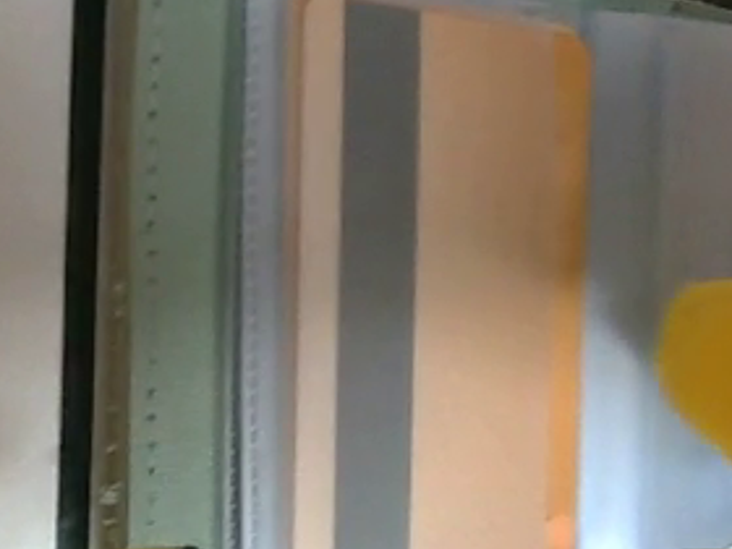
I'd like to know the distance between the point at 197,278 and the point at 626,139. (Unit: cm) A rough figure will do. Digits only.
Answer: 8
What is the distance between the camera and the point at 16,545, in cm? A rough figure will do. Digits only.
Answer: 11
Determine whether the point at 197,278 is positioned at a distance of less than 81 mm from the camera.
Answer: nope
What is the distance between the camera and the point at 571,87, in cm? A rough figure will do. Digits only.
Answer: 15
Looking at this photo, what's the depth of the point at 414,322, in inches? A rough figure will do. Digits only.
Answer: 5
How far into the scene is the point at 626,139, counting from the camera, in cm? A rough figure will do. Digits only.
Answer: 16
